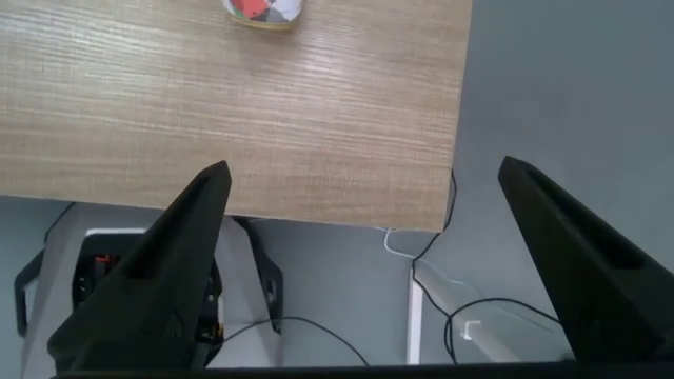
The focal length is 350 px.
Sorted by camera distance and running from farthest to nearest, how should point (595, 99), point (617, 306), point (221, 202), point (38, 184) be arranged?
point (595, 99) → point (38, 184) → point (221, 202) → point (617, 306)

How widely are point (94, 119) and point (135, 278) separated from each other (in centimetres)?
23.3

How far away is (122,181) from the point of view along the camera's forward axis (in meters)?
0.258

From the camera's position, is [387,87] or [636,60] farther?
[636,60]

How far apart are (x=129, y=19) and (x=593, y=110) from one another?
123.2cm

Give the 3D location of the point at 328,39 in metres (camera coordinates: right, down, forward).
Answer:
(-0.006, -0.119, 0.276)

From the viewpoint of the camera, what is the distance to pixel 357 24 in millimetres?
279

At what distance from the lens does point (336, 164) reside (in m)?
0.285

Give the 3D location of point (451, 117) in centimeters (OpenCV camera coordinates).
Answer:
(10.2, -6.2, 30.4)

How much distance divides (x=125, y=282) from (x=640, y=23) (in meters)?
1.472

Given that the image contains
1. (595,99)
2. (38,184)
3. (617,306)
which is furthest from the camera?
(595,99)

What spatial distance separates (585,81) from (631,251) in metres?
1.225

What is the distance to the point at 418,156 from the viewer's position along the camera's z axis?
30.0cm

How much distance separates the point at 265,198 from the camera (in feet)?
0.910

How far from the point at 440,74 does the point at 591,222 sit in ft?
0.770

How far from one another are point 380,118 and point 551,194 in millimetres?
200

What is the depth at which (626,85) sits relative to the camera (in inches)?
41.39

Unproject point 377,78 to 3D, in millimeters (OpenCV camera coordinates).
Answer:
(35, -90, 285)

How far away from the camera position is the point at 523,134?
1023mm

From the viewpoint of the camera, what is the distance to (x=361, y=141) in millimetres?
288

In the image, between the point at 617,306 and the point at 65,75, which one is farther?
the point at 65,75

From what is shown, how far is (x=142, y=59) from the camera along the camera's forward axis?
25.8 cm

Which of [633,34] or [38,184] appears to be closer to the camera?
[38,184]
